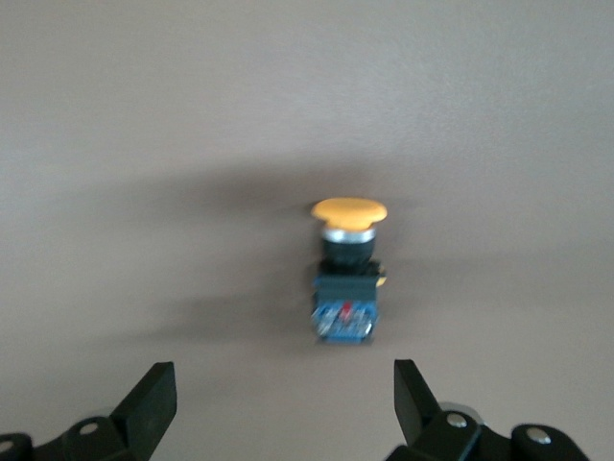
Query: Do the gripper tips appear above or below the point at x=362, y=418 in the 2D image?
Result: above
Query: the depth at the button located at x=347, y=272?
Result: around 21.1 cm
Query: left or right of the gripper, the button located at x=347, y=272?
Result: right
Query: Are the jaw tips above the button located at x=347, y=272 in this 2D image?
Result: no
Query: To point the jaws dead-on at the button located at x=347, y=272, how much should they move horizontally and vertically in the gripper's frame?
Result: right by 3.3 cm, up by 3.1 cm
